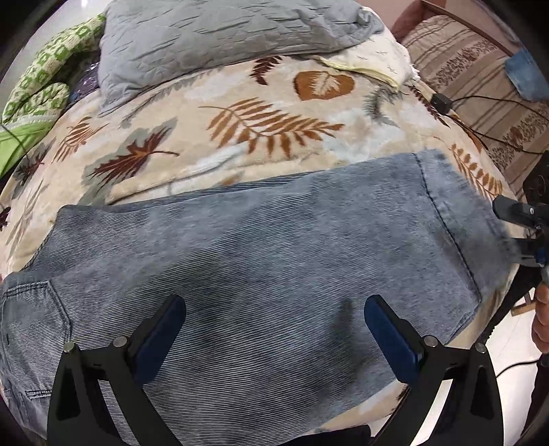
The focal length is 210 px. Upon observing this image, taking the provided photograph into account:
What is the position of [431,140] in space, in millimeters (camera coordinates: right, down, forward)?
(241, -146, 230)

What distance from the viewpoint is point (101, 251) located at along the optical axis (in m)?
0.130

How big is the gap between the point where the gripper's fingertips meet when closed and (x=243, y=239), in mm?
38

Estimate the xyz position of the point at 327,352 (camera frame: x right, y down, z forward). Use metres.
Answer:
(0.032, 0.071, 0.111)

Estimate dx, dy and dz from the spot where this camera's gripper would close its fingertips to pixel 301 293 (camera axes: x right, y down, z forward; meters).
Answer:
(0.017, 0.001, -0.006)

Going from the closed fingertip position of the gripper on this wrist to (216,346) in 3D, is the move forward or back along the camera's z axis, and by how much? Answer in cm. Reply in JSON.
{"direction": "back", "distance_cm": 2.2}

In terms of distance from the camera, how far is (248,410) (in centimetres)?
9.3

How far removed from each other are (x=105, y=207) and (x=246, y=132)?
0.560 ft

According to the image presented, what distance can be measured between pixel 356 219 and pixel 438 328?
11.5cm

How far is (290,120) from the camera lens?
227mm

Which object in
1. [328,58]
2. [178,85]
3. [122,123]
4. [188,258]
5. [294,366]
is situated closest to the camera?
[294,366]

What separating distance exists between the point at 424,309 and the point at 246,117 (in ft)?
0.904

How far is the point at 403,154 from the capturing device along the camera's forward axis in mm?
181

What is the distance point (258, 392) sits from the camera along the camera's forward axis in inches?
3.90

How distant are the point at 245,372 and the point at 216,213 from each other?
10.7cm

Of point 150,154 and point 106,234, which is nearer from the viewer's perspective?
point 106,234

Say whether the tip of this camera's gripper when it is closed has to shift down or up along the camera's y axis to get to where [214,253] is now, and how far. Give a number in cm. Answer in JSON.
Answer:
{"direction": "up", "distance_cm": 2.4}

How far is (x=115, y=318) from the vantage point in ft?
0.333

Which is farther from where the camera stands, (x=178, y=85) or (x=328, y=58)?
(x=328, y=58)

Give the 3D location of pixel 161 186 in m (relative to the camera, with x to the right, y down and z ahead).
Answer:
(-0.107, -0.047, 0.177)

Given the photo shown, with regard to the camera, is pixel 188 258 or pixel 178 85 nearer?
pixel 188 258

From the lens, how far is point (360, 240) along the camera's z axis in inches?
5.55

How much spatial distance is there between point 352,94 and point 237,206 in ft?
0.987

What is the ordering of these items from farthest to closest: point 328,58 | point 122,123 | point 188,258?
point 328,58, point 122,123, point 188,258

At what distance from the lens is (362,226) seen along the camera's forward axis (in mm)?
145

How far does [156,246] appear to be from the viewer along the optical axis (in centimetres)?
13.2

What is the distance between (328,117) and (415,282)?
0.716 feet
